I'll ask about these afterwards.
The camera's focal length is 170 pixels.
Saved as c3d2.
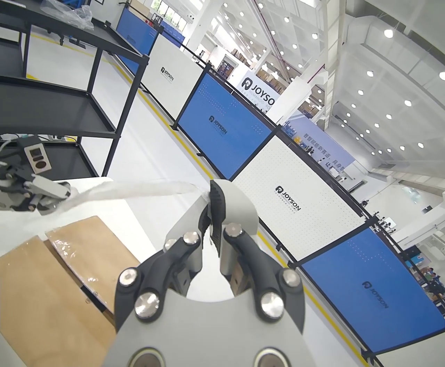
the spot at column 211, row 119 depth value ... 8 ft
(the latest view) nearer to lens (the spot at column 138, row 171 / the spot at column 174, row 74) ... The spot at column 138, row 171
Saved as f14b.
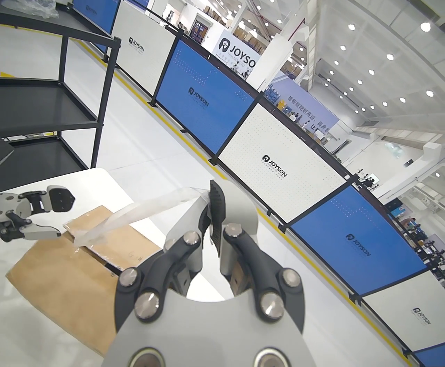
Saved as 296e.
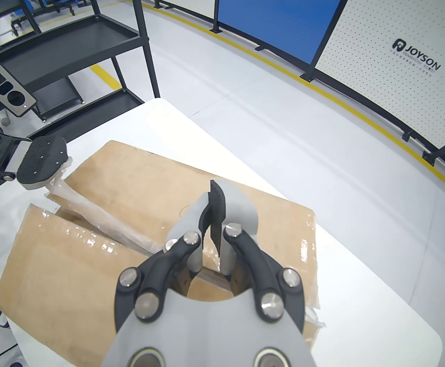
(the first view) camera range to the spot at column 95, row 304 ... 1 ft
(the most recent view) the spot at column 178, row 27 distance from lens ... 7 ft
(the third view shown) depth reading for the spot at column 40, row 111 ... 4 ft
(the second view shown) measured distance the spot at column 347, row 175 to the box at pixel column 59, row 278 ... 8 ft
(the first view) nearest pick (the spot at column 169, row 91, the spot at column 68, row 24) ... The spot at column 68, row 24
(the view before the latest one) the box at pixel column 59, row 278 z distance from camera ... 1 ft
